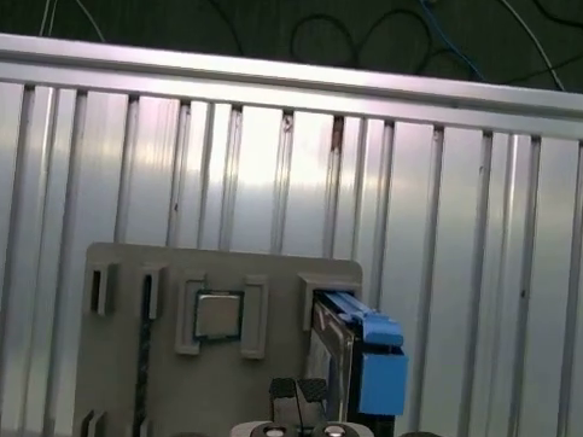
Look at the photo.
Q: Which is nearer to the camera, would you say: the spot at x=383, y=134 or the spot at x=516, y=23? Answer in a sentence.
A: The nearer to the camera, of the spot at x=383, y=134 and the spot at x=516, y=23, is the spot at x=383, y=134.
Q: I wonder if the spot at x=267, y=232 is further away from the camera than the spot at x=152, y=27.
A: Nope
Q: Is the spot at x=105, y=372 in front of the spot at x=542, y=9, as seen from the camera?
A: Yep
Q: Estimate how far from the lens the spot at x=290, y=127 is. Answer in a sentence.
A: As far as I can tell, the spot at x=290, y=127 is 37.9cm from the camera.
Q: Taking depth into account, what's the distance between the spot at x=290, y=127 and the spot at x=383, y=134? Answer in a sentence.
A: The distance of the spot at x=290, y=127 from the spot at x=383, y=134 is about 7.4cm.
